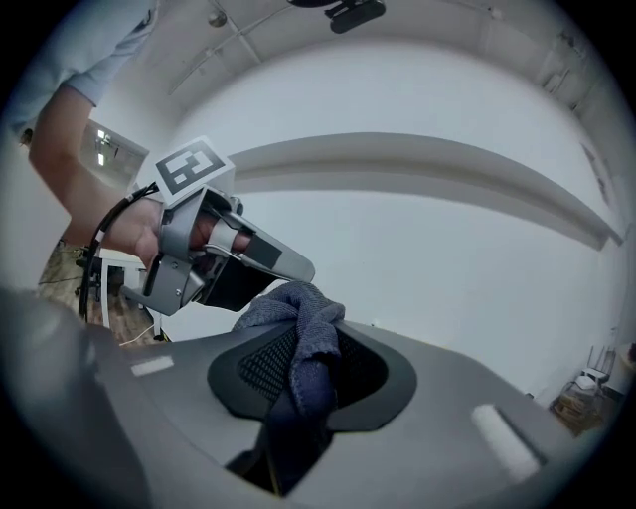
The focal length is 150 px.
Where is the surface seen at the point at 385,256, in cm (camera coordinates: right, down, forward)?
(24.5, 2.0, 52.3)

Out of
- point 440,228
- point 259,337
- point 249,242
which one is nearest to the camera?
point 259,337

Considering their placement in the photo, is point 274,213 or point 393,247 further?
point 274,213

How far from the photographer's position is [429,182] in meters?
0.50

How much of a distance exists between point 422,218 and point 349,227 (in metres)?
0.29

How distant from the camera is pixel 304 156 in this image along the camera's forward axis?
2.076 ft

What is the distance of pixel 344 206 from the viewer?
59.7 centimetres

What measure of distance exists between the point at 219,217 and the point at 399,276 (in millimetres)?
553

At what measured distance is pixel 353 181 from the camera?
0.60 meters

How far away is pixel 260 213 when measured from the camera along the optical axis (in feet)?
2.40

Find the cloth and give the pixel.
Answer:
(299, 343)

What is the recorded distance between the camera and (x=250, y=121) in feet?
2.20

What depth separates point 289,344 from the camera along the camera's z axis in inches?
3.56

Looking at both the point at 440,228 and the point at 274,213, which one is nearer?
the point at 440,228

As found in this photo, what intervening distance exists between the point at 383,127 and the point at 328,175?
0.991 ft

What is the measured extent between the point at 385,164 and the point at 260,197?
629mm

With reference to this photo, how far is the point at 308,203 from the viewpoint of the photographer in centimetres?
65.0

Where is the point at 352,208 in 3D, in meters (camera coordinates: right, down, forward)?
(0.137, -0.176, 0.585)
